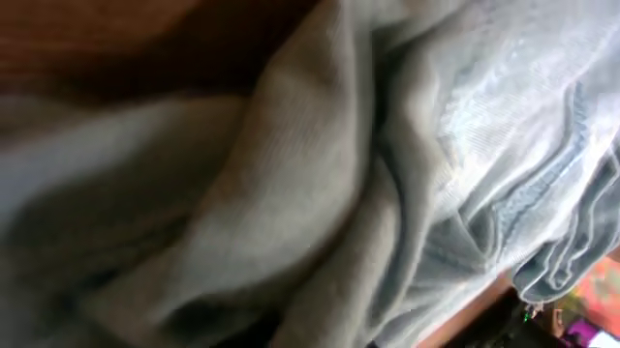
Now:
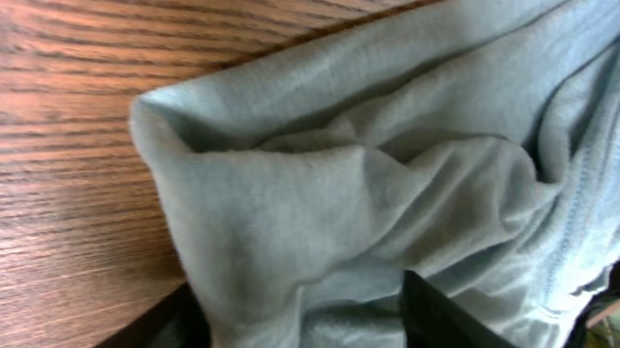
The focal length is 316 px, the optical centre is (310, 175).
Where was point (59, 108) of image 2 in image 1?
out of view
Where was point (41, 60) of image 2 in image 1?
out of view
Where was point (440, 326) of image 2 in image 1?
on the gripper
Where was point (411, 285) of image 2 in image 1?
on the gripper
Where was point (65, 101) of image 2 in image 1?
out of view
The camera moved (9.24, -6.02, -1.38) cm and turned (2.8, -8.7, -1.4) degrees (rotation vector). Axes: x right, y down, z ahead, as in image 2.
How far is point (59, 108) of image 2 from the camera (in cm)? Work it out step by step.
In image 1: out of view, so can't triangulate
Depth ~ 6.1 cm
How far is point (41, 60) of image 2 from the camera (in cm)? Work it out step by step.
In image 1: out of view, so can't triangulate
Depth ~ 5.7 cm
